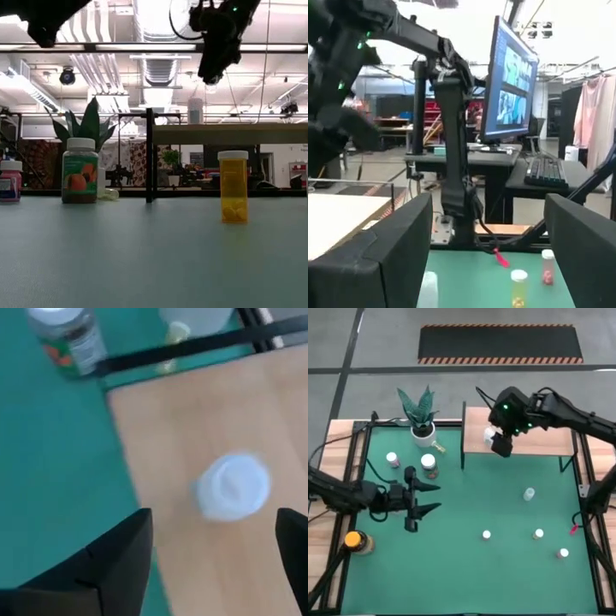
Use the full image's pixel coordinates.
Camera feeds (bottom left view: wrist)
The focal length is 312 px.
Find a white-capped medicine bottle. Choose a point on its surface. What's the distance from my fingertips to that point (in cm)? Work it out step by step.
Where the fingertips would meet: at (223, 527), depth ≈ 10.9 cm
White-capped medicine bottle: at (232, 487), depth ≈ 15.3 cm
Forward = object depth - fingertip depth = 15.3 - 10.9 = 4.4 cm
Right of the fingertips ≈ 0.9 cm
Down from the fingertips ≈ -1.2 cm
Total distance = √(forward² + right² + down²) = √(4.4² + 0.9² + (-1.2)²) = 4.6 cm
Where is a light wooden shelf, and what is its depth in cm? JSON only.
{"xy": [299, 428], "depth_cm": 22.2}
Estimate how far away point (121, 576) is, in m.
0.070
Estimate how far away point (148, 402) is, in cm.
22.0
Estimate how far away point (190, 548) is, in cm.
19.7
